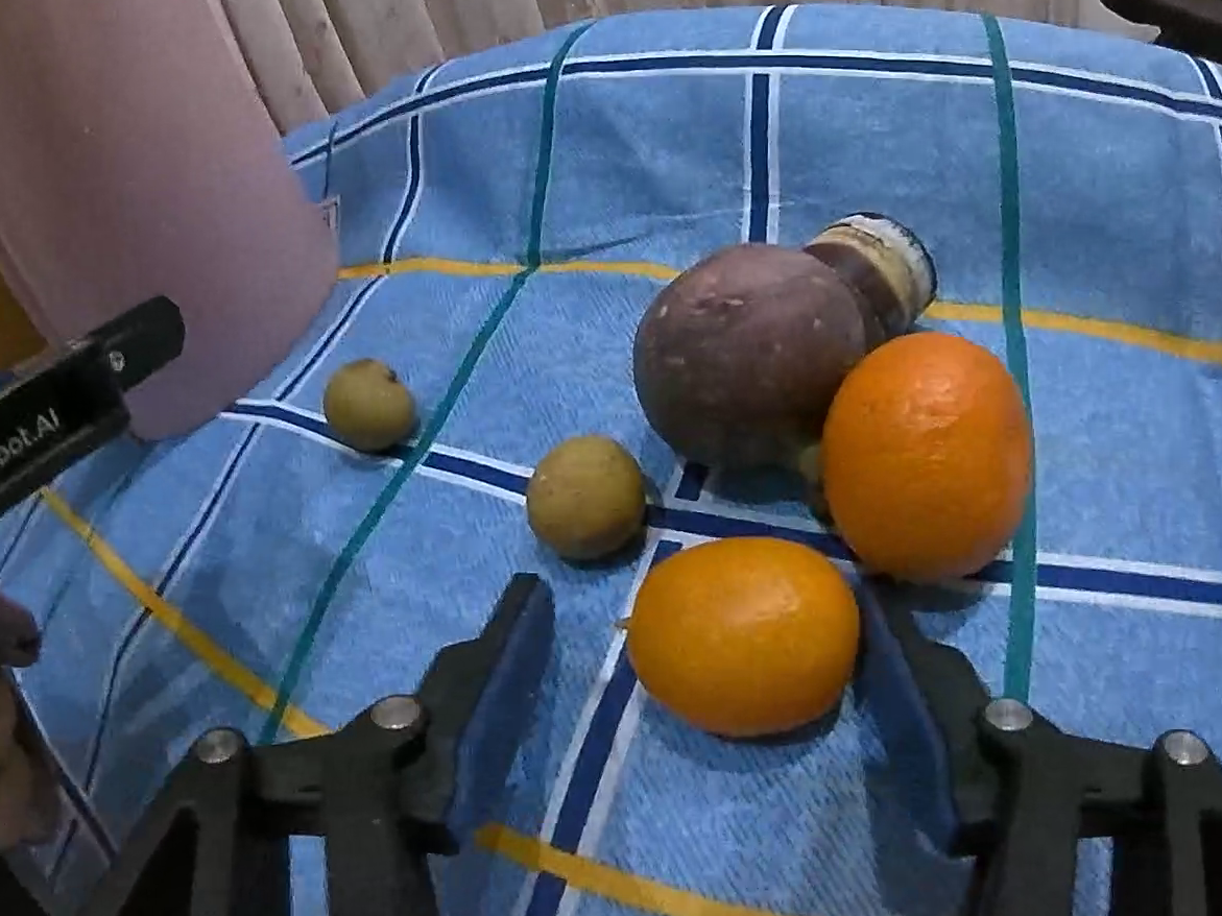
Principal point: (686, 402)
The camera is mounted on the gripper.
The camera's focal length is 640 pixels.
What is the camera-relative position of the small jar, in inches, with the axes x forward, y right, z down?
(5.6, 1.7, -1.4)

